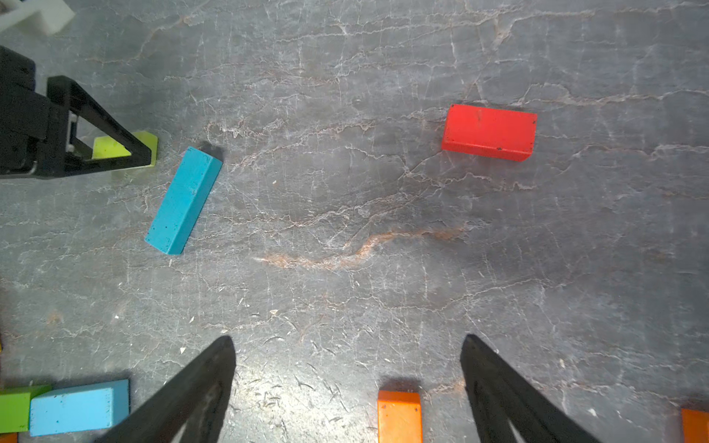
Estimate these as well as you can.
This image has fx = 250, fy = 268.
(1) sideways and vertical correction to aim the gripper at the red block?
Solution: Right: 4.0 inches; up: 2.2 inches
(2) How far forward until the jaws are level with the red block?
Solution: Approximately 5.0 inches
